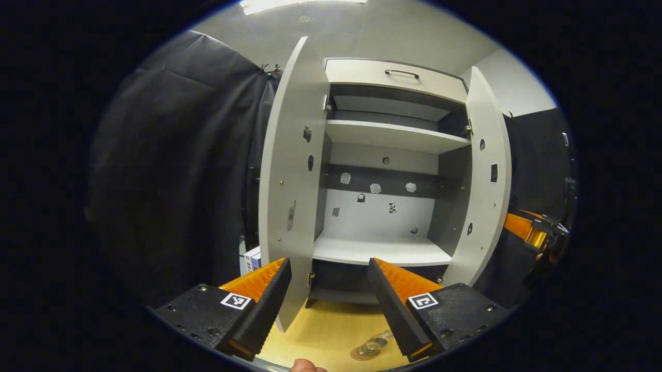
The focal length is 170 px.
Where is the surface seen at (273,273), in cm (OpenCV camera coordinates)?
(-4.6, 7.7, 11.2)

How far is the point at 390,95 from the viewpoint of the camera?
0.452m

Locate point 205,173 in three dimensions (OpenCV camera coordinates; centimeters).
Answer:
(-48.0, -6.6, 50.1)

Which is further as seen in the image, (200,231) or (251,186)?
(251,186)

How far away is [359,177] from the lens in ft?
2.232

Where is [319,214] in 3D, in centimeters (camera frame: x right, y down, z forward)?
(-3.9, 10.9, 60.9)

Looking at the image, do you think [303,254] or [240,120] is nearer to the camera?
[303,254]

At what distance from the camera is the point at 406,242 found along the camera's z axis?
58.4 cm

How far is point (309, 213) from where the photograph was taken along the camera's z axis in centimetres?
37.8

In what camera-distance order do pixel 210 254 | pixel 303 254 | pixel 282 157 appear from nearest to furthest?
pixel 282 157 → pixel 303 254 → pixel 210 254

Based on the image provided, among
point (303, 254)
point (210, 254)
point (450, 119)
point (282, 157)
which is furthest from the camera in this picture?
point (210, 254)

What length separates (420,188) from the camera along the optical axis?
2.080 ft

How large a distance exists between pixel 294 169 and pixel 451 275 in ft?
1.715

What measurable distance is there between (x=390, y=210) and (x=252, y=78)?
1.012 meters

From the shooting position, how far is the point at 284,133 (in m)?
0.211

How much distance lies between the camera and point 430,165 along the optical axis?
62.1 centimetres

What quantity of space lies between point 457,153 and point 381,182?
0.343 meters

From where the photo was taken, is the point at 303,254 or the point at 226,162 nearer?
the point at 303,254

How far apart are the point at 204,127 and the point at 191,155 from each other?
0.421ft

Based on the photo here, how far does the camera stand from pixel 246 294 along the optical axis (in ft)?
0.239

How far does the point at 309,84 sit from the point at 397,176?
1.752 feet

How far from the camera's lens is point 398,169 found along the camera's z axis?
0.649m

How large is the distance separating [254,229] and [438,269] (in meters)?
0.844
